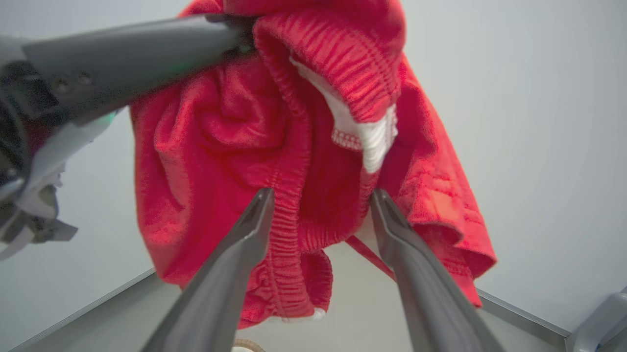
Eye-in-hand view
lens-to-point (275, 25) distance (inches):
3.5
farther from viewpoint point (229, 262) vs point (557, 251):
point (557, 251)
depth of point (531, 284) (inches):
21.1
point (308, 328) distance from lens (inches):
22.7
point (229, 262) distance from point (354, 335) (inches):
24.8
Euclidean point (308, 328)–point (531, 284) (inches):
20.9
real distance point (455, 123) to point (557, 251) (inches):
13.5
